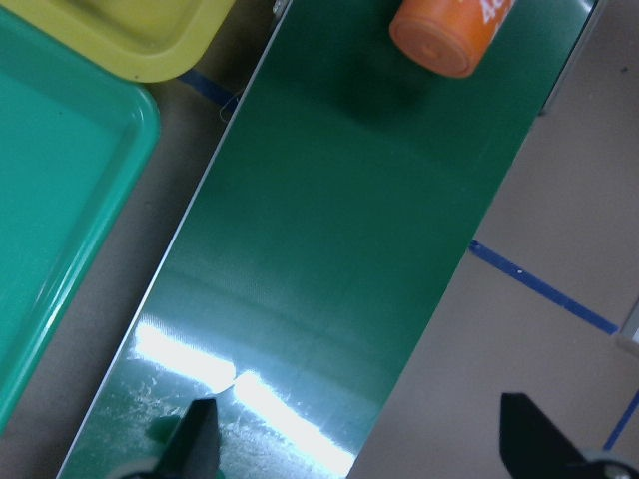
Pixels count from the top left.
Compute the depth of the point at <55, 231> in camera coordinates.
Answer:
27.6 centimeters
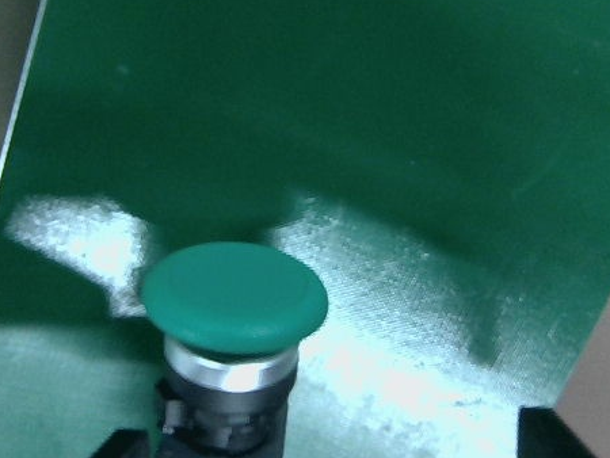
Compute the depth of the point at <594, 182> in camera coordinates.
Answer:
15.3 centimeters
